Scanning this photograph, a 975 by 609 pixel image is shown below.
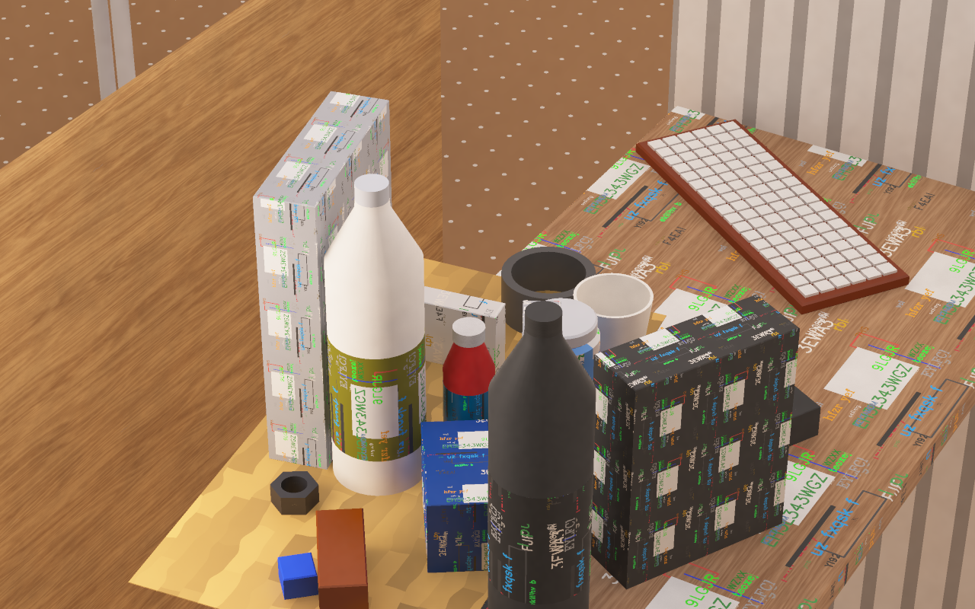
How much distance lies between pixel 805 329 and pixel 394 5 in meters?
0.709

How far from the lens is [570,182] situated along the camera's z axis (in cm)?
399.6

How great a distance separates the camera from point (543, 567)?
201.1 cm

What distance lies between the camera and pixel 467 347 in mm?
2174

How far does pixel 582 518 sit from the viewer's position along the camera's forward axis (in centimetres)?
200.3

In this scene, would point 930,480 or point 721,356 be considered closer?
point 721,356

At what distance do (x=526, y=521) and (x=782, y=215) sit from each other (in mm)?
718

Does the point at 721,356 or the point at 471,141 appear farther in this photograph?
the point at 471,141

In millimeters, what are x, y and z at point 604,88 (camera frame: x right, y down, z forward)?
(207, -382, 4257)

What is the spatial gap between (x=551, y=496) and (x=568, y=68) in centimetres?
242.0

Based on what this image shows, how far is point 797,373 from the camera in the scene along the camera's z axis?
2376 millimetres

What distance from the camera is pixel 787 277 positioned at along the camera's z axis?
8.163 feet

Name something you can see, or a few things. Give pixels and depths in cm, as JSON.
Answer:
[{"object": "block", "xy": [341, 559], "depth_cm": 206.9}, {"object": "box", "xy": [455, 495], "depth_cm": 209.4}]

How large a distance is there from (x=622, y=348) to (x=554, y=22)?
249.1cm

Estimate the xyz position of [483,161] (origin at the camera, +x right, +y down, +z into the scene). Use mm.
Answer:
(-7, -242, 4052)

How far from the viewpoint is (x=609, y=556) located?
211.7 cm

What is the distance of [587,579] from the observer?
2.057 m

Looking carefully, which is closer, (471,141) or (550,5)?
(471,141)
